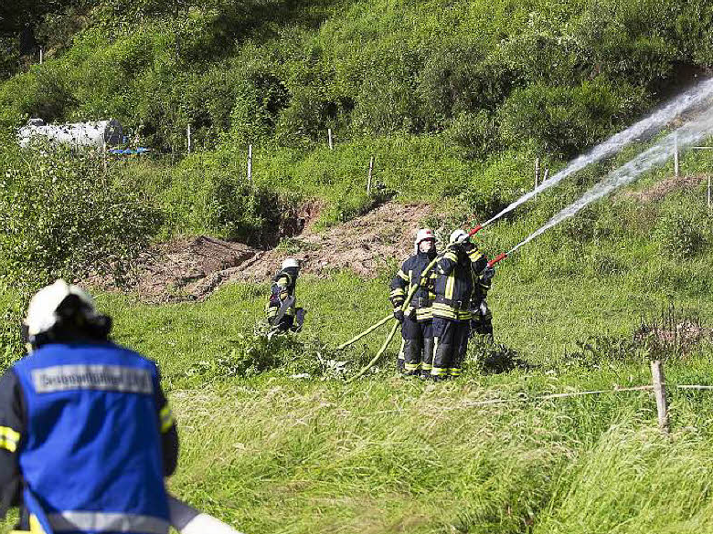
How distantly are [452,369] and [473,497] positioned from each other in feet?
16.3

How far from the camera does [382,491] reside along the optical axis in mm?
5925

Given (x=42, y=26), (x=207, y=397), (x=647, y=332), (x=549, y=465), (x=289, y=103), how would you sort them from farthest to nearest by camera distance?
(x=42, y=26) > (x=289, y=103) > (x=647, y=332) > (x=207, y=397) > (x=549, y=465)

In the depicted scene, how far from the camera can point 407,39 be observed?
2930 centimetres

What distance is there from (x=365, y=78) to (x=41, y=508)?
25482 mm

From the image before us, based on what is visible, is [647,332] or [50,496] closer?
[50,496]

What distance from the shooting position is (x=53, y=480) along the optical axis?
3198 mm

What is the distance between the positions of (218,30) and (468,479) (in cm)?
3058

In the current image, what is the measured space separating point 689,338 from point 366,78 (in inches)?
695

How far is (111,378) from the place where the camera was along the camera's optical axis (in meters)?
3.26

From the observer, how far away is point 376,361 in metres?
11.6

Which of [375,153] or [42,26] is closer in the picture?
[375,153]

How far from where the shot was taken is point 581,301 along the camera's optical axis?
16344 mm

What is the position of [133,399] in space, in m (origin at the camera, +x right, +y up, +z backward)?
(-0.72, -0.43, -3.29)

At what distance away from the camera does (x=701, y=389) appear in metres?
7.56

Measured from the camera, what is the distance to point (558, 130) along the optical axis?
73.2 feet

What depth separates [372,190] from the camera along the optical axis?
23.1m

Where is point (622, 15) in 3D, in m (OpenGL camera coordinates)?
(6.56, 6.23, -25.26)

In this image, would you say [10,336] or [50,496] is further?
[10,336]

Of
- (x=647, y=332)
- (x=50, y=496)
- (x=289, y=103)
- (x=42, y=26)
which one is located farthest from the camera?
(x=42, y=26)

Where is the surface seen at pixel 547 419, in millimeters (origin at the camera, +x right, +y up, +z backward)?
(1307, -1047, -6977)

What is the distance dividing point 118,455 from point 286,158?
78.0ft

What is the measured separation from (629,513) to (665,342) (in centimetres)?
560
